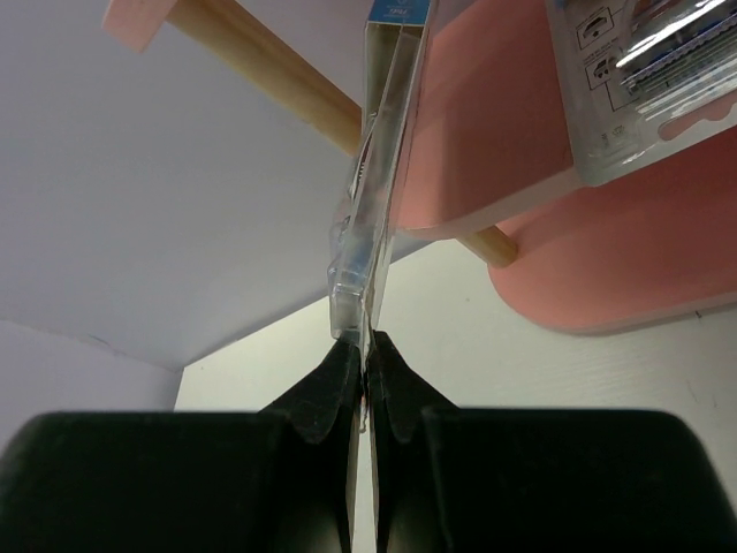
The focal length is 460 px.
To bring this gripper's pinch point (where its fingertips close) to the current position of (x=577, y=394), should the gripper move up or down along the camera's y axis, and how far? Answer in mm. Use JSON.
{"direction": "down", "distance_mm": 72}

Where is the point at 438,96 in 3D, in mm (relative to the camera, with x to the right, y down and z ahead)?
(46, -114, 288)

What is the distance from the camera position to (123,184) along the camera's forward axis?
47.7 centimetres

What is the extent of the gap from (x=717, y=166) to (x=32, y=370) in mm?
954

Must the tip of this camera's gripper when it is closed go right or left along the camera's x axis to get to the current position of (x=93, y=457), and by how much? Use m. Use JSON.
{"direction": "left", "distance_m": 0.016}

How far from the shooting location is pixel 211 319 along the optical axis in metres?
0.739

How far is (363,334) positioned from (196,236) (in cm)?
47.2

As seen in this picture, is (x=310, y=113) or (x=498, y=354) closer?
(x=310, y=113)

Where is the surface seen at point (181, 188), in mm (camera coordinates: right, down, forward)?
(-196, -92, 480)

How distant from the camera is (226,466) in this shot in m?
0.032

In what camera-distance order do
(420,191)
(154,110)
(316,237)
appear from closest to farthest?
(420,191) → (154,110) → (316,237)

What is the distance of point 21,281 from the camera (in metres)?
0.657

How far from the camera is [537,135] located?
0.699 feet

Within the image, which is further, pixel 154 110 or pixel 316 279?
pixel 316 279

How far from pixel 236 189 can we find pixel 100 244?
22.7 cm

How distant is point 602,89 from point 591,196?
19.5 cm

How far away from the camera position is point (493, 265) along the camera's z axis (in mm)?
406

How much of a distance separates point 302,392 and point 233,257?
0.524 m

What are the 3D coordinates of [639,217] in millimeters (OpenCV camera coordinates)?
(203, -43, 334)

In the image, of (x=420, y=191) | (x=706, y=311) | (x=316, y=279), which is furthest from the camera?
(x=316, y=279)

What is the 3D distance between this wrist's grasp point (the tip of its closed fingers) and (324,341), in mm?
463

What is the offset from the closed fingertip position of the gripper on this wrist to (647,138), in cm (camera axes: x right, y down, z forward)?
(10.9, -7.0, 2.0)

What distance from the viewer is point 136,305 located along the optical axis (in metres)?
0.709

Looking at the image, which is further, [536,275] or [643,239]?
[536,275]

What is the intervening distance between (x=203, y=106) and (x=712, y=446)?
0.447 m

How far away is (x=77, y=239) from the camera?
1.841 feet

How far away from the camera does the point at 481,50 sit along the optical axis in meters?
0.275
